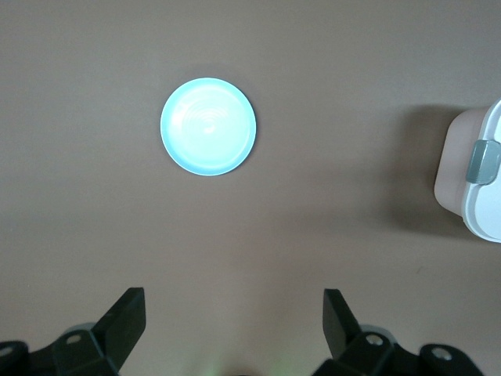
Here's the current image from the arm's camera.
Tell me if the blue plate would slide into a 10cm opening without touching the sides. no
camera to the white box distance pls
I need it in centimetres. Somewhere near 45.0cm.
Along the viewing direction, how far away is the blue plate? I need it in centimetres. The depth is 59.3cm.
